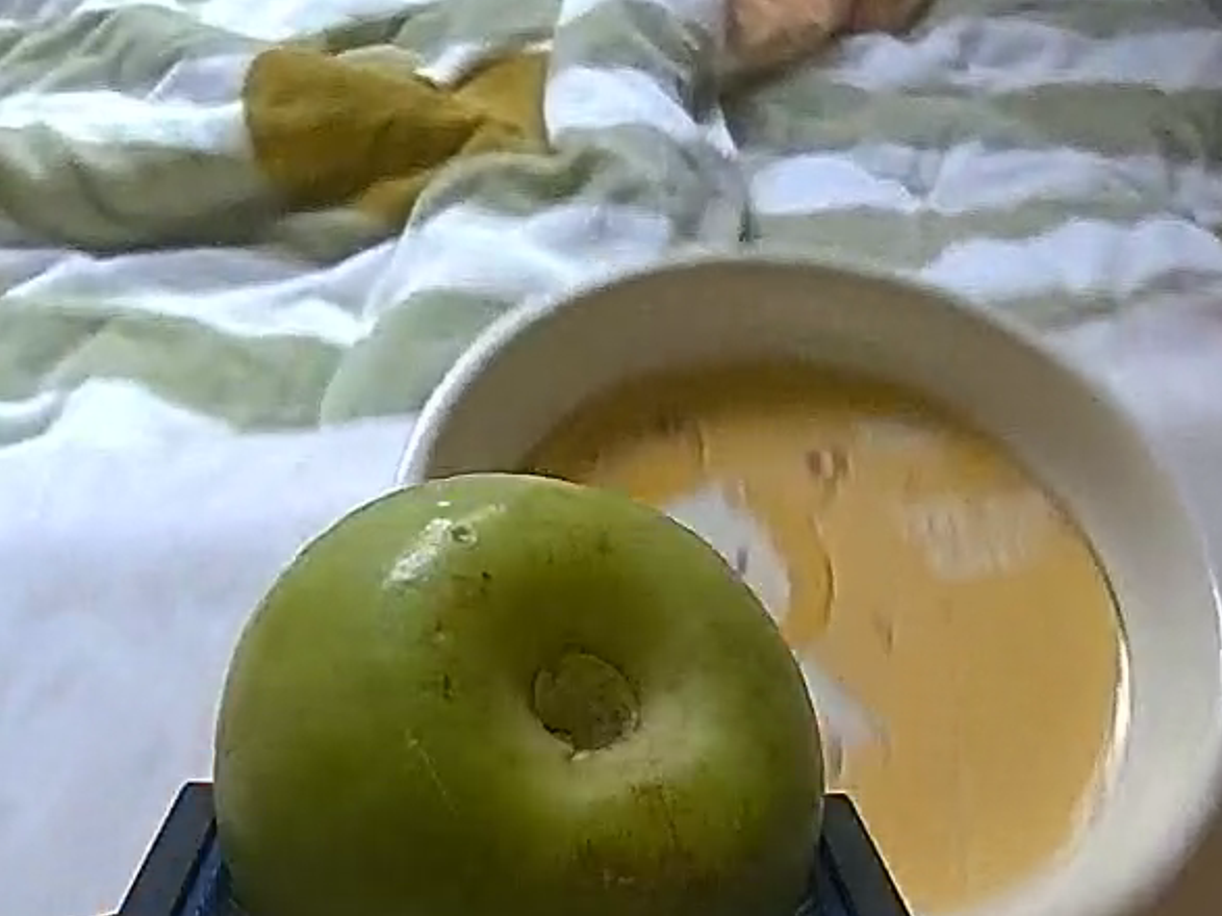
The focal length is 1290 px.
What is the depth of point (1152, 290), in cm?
60.7
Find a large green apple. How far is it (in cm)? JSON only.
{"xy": [511, 725], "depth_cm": 9.0}
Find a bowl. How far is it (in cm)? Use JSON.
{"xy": [835, 348], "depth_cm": 34.6}
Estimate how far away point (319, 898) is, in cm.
9.0
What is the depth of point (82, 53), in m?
0.717
